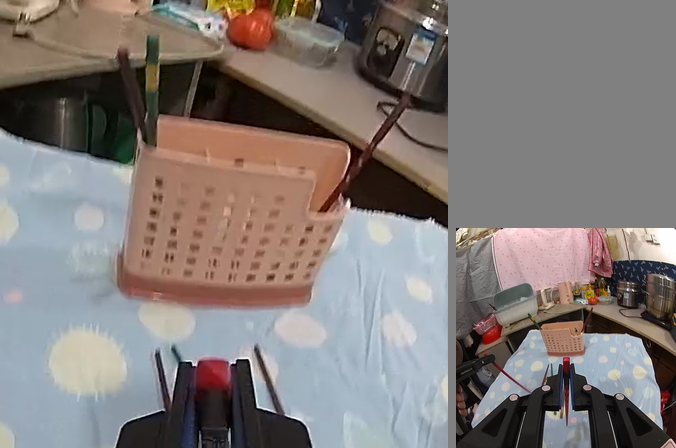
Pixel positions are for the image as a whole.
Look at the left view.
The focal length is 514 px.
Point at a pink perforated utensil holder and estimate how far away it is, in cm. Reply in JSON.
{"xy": [229, 223], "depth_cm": 40.9}
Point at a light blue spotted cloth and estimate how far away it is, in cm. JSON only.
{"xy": [420, 369], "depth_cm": 44.6}
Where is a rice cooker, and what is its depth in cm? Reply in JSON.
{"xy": [429, 44], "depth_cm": 94.9}
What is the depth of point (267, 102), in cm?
103.7
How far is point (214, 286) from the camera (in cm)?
45.0
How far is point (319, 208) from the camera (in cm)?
46.3
